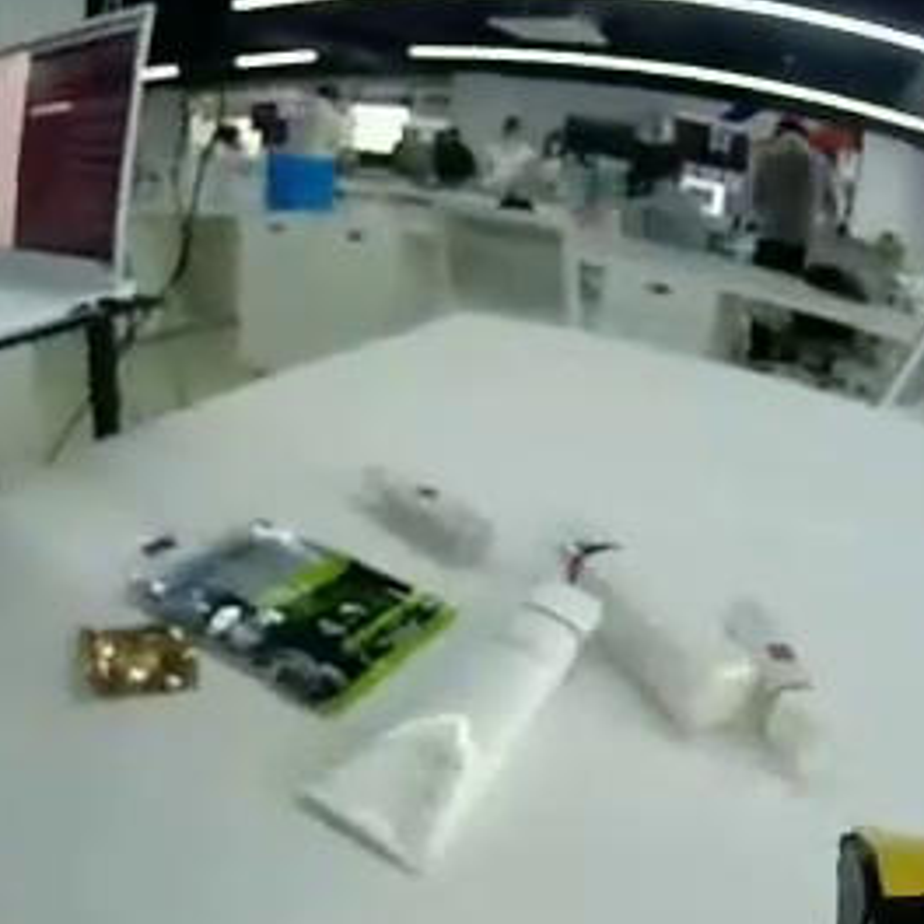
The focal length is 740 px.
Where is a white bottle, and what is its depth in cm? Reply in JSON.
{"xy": [677, 656], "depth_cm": 35.0}
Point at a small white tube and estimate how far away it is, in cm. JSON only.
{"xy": [411, 782], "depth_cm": 29.3}
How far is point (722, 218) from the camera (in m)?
4.332
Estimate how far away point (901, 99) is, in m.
3.820
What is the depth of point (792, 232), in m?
3.367
